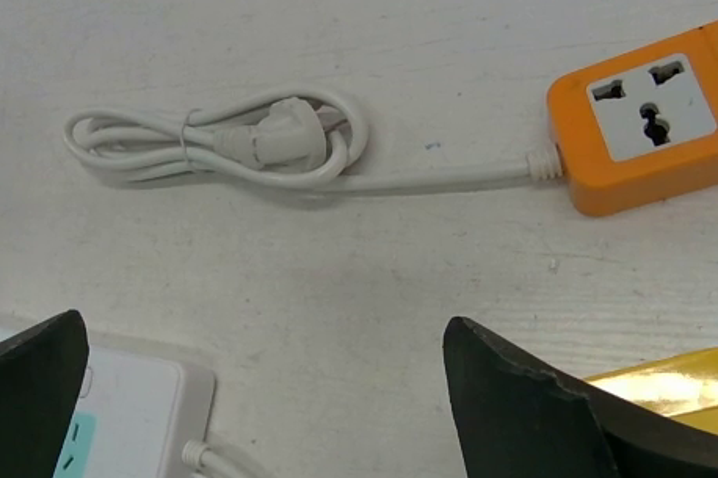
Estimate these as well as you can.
Q: how far are the fingertips from the orange socket block near <665, 113>? Give it in millimeters.
approx. 166 millimetres
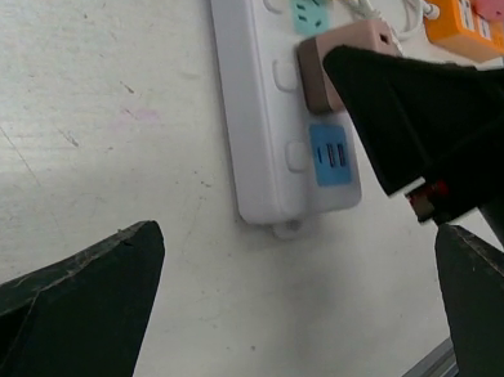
Q: how far are the fingertips from the white power strip near <223, 34>? Give it in millimeters.
approx. 140 millimetres
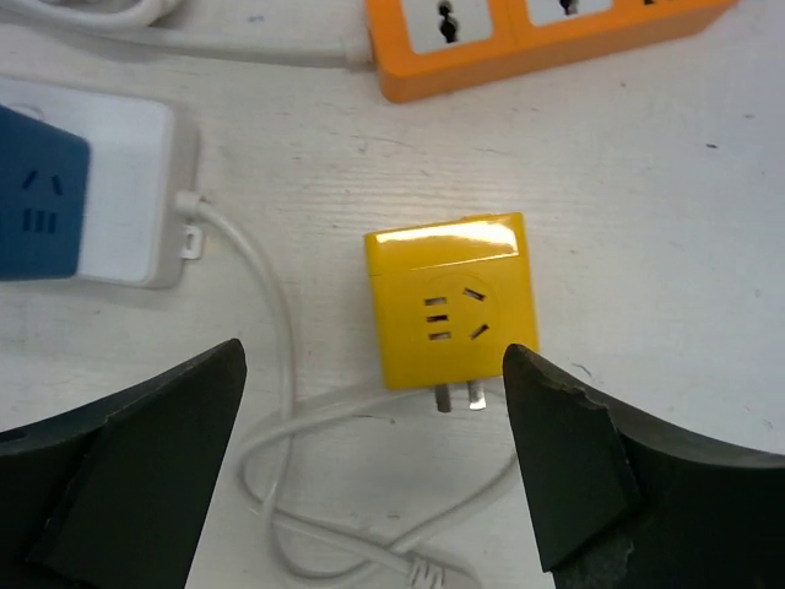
Q: how far are the fingertips from the yellow cube plug? Give it in millimeters.
approx. 39 millimetres
